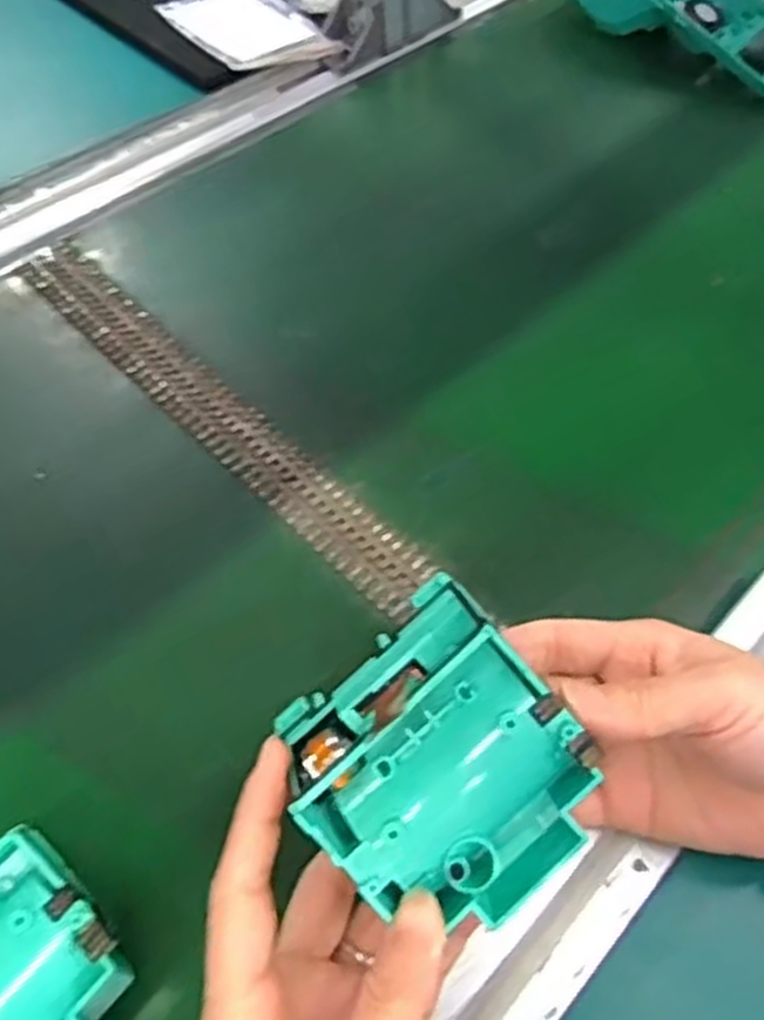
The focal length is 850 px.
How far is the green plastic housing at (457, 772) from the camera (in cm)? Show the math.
Edges: (297, 699), (502, 924)
Actual span ≈ 8.9 cm
Span in pixels = sqrt((502 - 297)^2 + (924 - 699)^2) = 304 px
Depth = focal length * actual span / span in pixels = 850 * 8.9 / 304 = 24.9 cm
